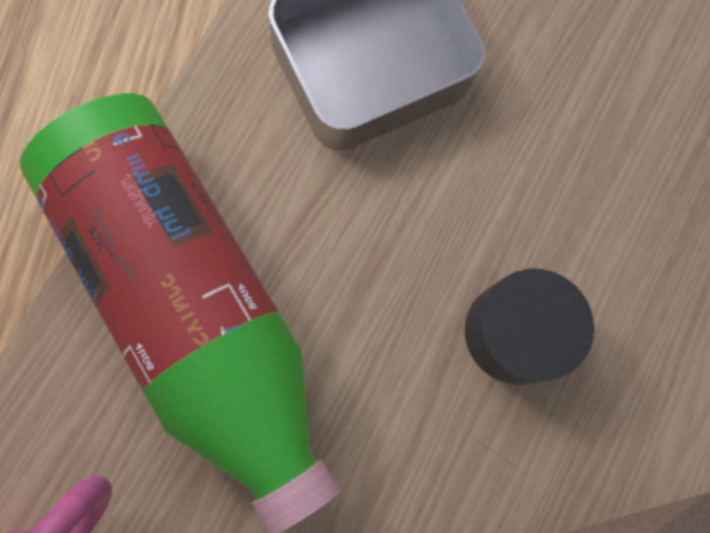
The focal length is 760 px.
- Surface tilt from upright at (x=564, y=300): 90°
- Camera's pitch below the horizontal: 78°
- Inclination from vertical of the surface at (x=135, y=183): 75°
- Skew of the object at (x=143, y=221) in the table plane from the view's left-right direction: 58°
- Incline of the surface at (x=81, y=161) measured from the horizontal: 9°
